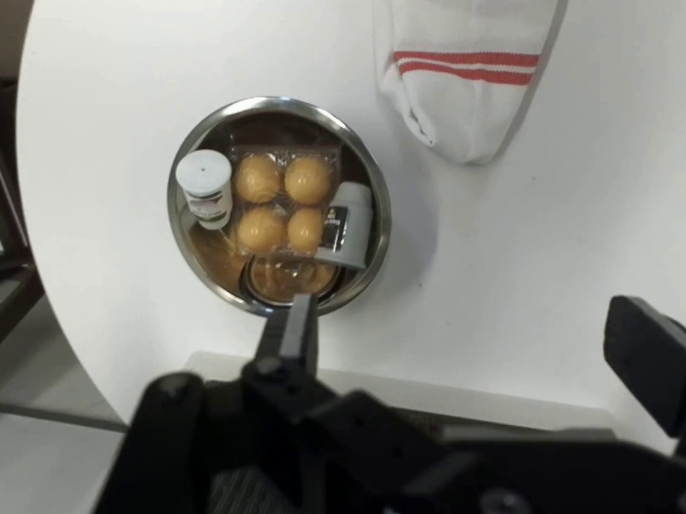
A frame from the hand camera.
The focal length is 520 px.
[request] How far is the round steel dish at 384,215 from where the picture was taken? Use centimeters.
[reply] ~46.5 cm
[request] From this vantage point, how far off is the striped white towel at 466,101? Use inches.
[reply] ~17.0 in
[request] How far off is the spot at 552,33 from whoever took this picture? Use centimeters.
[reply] ~42.5 cm
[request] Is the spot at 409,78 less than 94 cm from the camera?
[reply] yep
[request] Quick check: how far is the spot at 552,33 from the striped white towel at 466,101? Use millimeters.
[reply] ~87 mm
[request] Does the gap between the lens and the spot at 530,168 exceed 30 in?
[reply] nope
